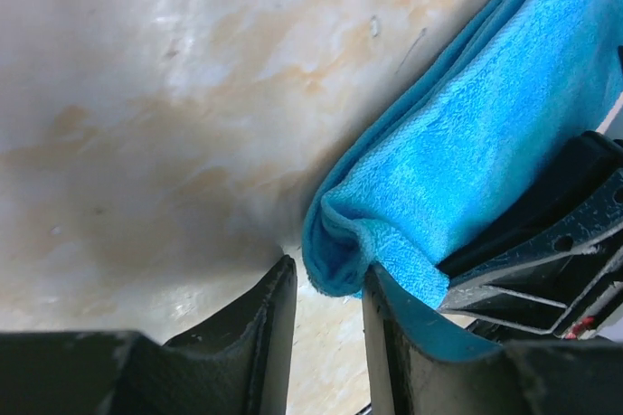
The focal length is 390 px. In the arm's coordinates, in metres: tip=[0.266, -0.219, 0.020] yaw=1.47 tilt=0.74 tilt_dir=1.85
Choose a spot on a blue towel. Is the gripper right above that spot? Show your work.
Blue towel: at (520, 87)
Going straight down, the gripper lands at: (328, 266)
Offset right in the picture ≈ 0.100 m
Offset up in the picture ≈ 0.051 m
Picture right, in the arm's axes = (cos(yaw), sin(yaw)) = (cos(1.47), sin(1.47)) = (0.101, 0.995)
Picture up, in the arm's axes = (-sin(yaw), cos(yaw)) = (-0.995, 0.101)
Move = offset right × picture right + offset up × picture up = 0.100 × (0.101, 0.995) + 0.051 × (-0.995, 0.101) = (-0.041, 0.105) m
Target = tip + move = (0.266, -0.219) + (-0.041, 0.105) = (0.225, -0.114) m
Length of the move = √((-0.041)² + 0.105²) = 0.113 m
Lined up (within 0.02 m)? 0.113 ≥ 0.02, so no
